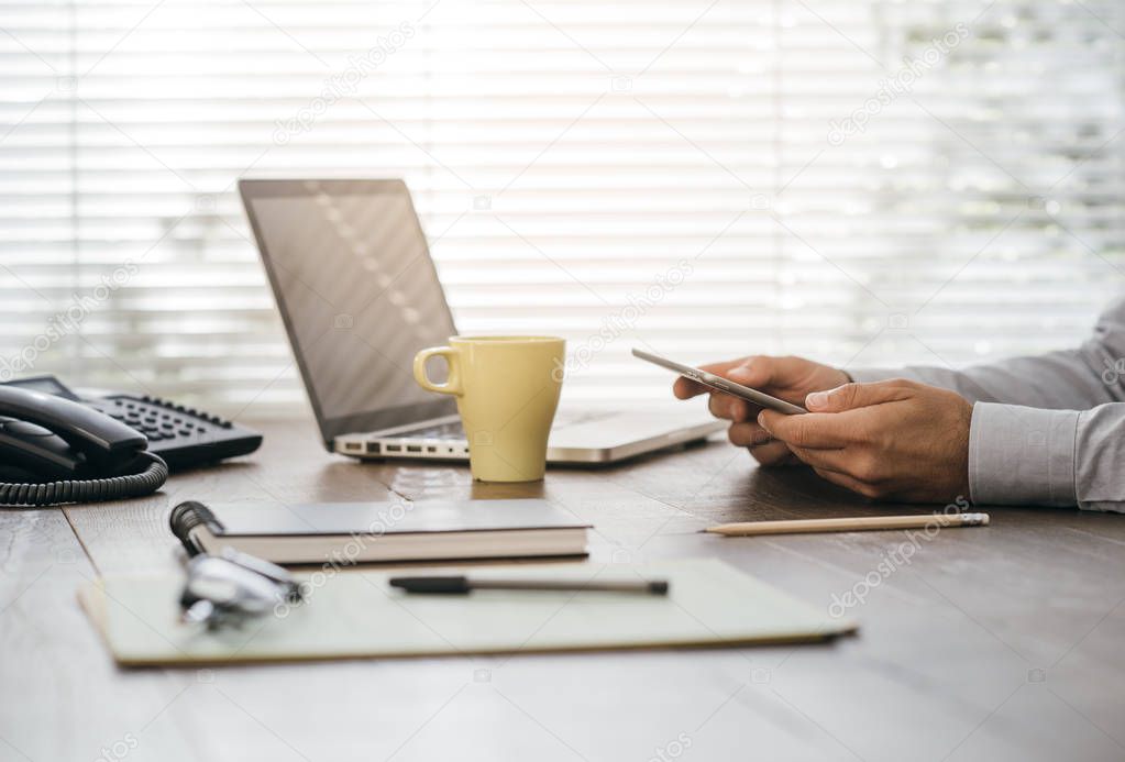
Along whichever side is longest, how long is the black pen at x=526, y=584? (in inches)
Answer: About 5.5 in.
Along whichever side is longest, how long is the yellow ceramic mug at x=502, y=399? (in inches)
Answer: About 4.0 in.
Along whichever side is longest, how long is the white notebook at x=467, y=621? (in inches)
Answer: About 14.4 in.
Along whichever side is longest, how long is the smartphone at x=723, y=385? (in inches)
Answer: About 4.7 in.
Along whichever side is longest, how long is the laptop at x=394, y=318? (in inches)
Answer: About 14.2 in.
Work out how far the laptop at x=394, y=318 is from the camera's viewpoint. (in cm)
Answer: I'd estimate 145.7 cm.
